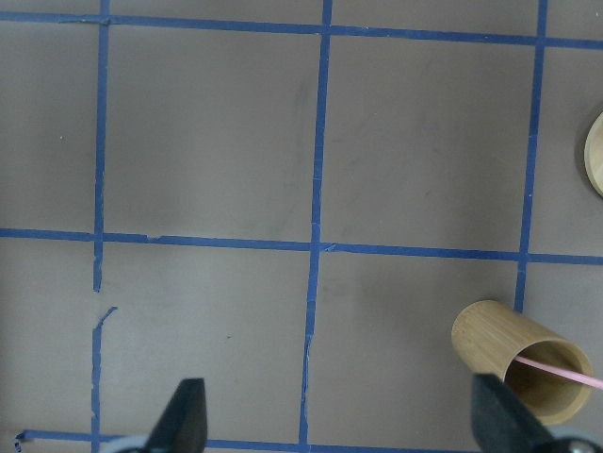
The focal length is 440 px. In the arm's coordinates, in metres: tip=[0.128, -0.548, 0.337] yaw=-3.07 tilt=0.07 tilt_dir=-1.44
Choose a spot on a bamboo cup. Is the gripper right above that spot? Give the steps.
Bamboo cup: pixel (491, 334)
Where the gripper would land: (316, 271)
Error right in the picture ~ 0.166 m
Error up in the picture ~ -0.055 m
Picture right, in the arm's axes = (cos(yaw), sin(yaw)) = (cos(-3.07), sin(-3.07)) = (-0.997, -0.072)
Picture up, in the arm's axes = (-sin(yaw), cos(yaw)) = (0.072, -0.997)
Move = error right * picture right + error up * picture up = 0.166 * (-0.997, -0.072) + (-0.055) * (0.072, -0.997) = (-0.169, 0.043) m
Goal = tip + move = (0.128, -0.548) + (-0.169, 0.043) = (-0.041, -0.505) m
Length of the move = sqrt((-0.169)**2 + 0.043**2) = 0.174 m
Lined up (within 0.02 m)? 0.174 >= 0.02, so no
